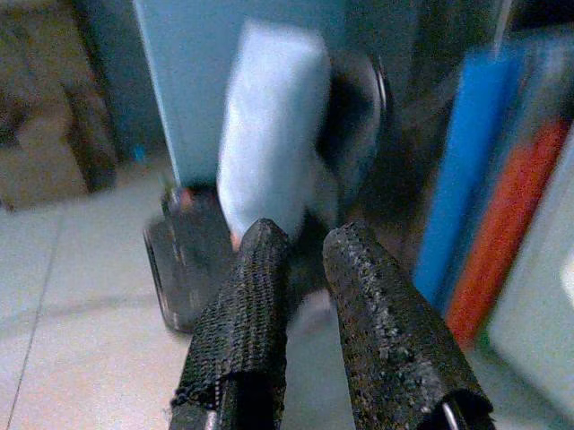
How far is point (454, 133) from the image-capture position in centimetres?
57.1

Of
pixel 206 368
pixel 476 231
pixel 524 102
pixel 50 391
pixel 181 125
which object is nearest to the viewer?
pixel 206 368

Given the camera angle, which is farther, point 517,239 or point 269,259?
point 517,239

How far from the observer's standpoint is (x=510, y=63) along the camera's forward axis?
0.526m

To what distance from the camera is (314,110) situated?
57.2cm

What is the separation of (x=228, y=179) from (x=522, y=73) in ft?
1.669

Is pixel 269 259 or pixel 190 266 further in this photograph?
pixel 190 266

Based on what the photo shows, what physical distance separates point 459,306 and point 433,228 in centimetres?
22.6

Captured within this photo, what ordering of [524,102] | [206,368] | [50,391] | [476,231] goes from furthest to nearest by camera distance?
1. [50,391]
2. [476,231]
3. [524,102]
4. [206,368]

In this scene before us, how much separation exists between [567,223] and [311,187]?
1.424ft

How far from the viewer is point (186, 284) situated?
2.138 feet

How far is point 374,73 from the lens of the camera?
533mm

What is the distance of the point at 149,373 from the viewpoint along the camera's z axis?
35.91 inches

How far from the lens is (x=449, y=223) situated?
66.5 cm

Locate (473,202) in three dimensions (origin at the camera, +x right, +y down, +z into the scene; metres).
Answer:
(0.333, -0.013, 0.646)

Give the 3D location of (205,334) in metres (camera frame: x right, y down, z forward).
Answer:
(-0.015, 0.022, 0.065)

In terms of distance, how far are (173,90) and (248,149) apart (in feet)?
1.965

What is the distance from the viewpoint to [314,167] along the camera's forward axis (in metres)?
0.646

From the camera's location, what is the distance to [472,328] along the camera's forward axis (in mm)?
820

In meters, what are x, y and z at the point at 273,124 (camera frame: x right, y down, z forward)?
(-0.023, -0.139, 0.583)

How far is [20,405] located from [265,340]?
1.111 metres

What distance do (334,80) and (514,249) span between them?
18.54 inches

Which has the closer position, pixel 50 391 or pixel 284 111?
pixel 284 111
